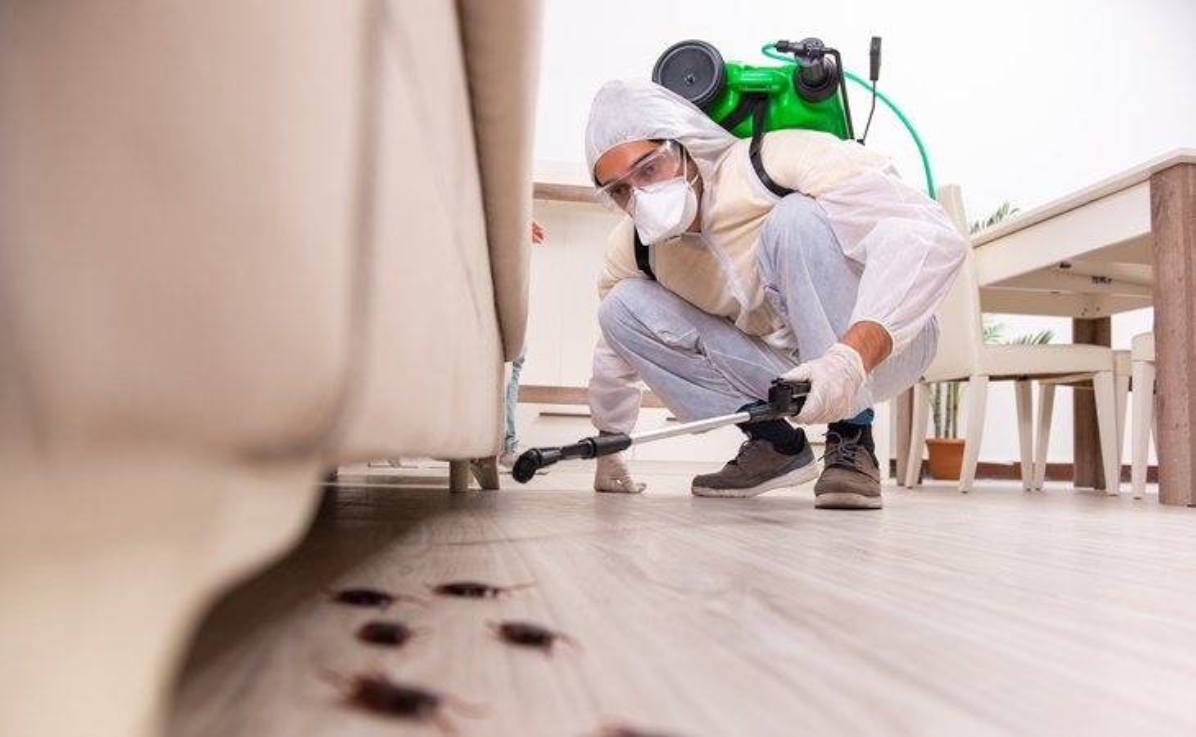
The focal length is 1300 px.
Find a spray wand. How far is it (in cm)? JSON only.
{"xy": [623, 441], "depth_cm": 249.3}
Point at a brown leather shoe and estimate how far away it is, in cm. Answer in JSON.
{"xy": [757, 472], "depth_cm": 288.2}
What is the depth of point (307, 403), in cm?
104.5
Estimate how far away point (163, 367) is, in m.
1.02
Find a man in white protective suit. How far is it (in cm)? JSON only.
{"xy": [759, 289], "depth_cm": 279.6}
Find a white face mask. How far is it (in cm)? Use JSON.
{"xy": [664, 210], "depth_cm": 266.7}
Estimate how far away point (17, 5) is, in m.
1.02
